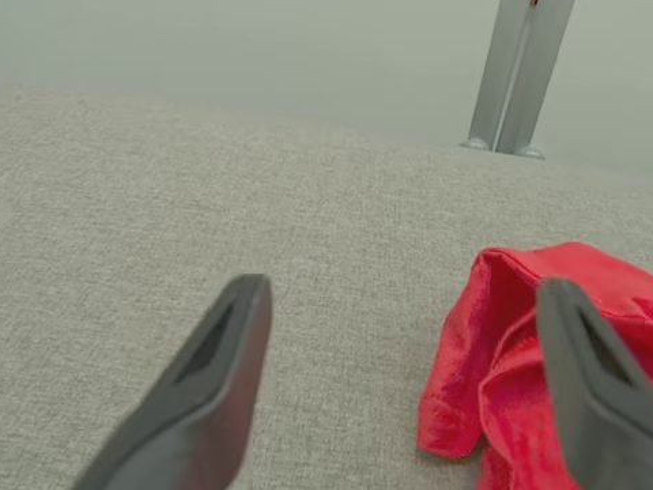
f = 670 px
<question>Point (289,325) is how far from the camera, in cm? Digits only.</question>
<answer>25.9</answer>
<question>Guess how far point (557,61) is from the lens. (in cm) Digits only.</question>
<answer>71.0</answer>
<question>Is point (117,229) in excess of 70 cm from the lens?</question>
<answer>no</answer>
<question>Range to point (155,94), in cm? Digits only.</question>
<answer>76.8</answer>
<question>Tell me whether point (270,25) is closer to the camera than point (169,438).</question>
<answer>no</answer>
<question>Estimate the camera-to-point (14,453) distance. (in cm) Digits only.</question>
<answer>20.5</answer>
